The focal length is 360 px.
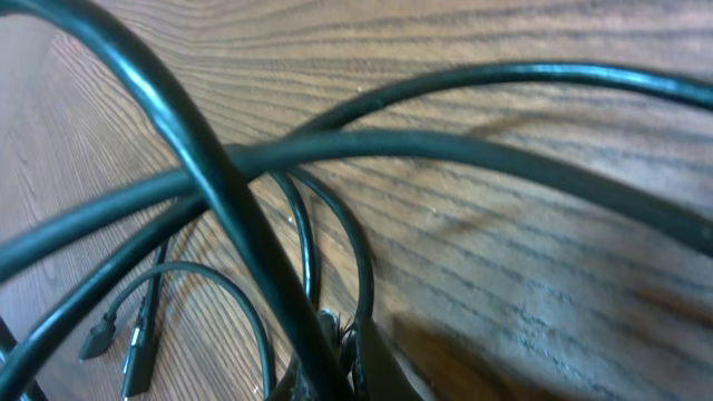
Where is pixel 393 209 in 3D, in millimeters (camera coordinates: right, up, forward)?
(14, -4, 121)

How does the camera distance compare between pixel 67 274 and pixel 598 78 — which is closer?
pixel 598 78

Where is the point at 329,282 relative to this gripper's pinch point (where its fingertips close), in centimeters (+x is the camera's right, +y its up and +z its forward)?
(-0.8, 0.5, 3.4)

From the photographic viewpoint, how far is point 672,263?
77 millimetres

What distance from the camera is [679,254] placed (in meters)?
0.077

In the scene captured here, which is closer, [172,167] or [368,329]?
[368,329]

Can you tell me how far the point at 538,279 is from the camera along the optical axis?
91mm

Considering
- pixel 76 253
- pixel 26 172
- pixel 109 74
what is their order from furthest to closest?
pixel 26 172 > pixel 109 74 > pixel 76 253

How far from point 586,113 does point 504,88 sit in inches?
0.96

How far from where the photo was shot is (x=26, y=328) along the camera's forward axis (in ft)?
0.985

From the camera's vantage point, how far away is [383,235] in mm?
121

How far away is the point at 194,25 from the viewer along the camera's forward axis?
0.259 meters

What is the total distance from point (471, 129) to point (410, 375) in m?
0.076

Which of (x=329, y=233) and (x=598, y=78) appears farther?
(x=329, y=233)

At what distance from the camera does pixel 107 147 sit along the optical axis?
29.8 centimetres

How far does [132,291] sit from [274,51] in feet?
0.494

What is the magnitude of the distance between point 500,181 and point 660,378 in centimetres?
5.5

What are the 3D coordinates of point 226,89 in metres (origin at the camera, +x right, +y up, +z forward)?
(-0.073, 0.063, 0.207)

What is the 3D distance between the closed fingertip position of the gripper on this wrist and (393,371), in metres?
0.032

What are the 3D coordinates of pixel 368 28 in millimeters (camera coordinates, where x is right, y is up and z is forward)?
(6, 72, 152)

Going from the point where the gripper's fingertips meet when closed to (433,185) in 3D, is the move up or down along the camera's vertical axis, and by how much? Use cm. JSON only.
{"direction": "up", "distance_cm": 3.9}

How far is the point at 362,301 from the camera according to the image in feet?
0.377

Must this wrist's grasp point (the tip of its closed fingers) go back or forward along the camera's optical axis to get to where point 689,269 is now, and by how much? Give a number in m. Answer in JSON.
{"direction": "back", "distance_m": 0.020}

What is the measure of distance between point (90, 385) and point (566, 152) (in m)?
0.270

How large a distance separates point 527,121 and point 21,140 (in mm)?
671

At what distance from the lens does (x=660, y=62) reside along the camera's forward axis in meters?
0.088

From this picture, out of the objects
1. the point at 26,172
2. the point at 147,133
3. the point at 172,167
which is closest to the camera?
the point at 172,167
